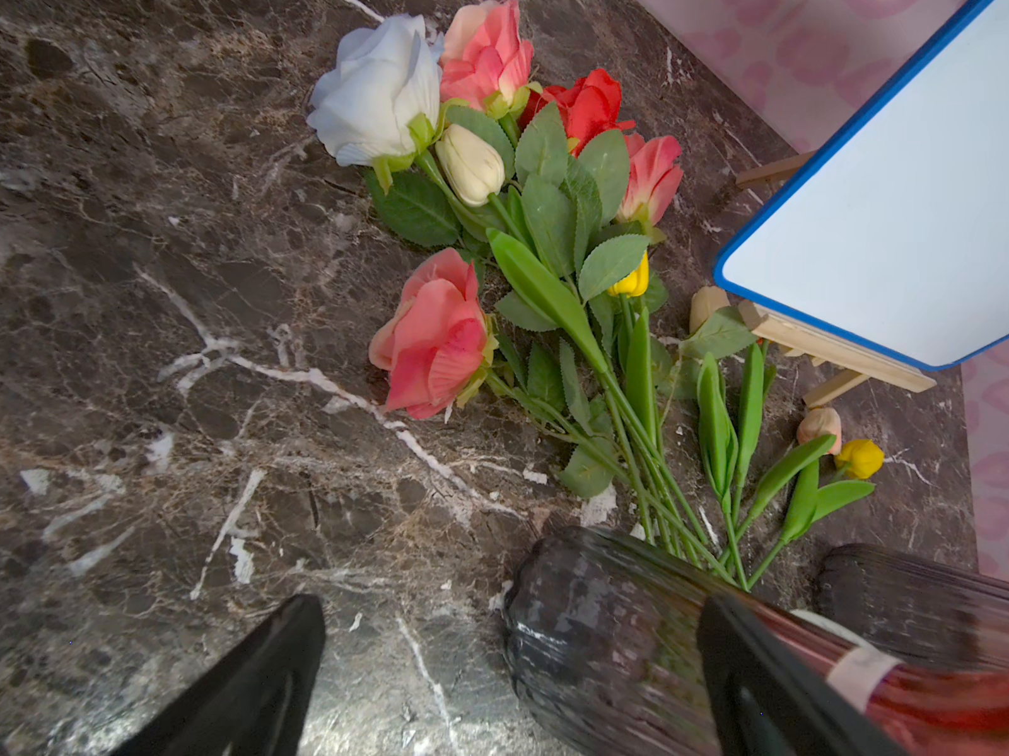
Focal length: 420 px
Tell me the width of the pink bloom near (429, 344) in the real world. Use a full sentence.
The pink bloom near (429, 344) measures 48 mm across.
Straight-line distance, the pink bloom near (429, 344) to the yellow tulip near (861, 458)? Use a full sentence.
Measured in 3D, the distance from the pink bloom near (429, 344) to the yellow tulip near (861, 458) is 446 mm.
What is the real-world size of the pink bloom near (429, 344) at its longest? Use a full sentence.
In real life, the pink bloom near (429, 344) is about 78 mm long.
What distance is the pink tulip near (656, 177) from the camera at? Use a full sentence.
The pink tulip near (656, 177) sits 297 mm from the camera.
